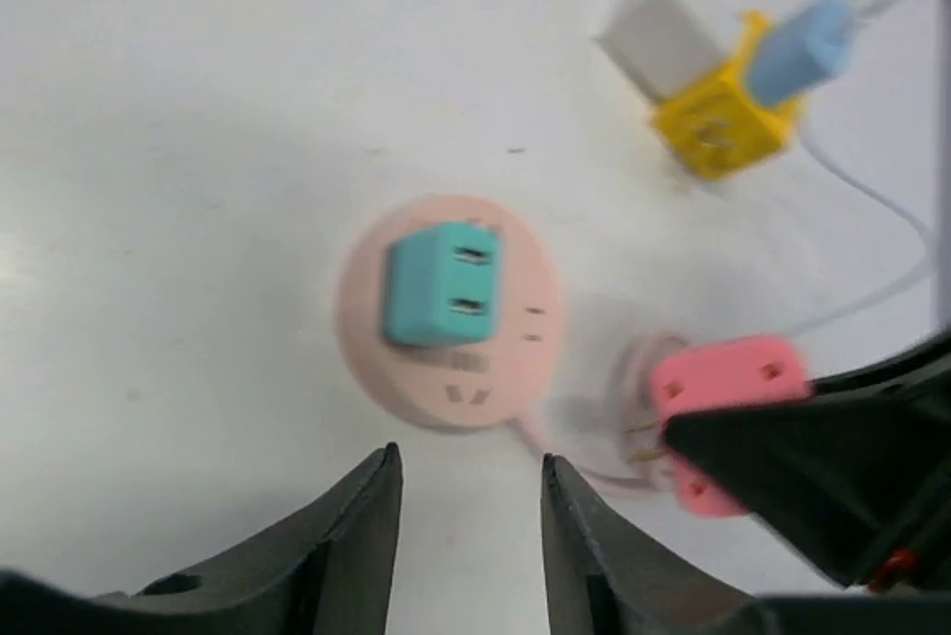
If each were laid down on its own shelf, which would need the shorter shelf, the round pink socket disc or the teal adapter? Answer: the teal adapter
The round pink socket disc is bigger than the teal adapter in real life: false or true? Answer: true
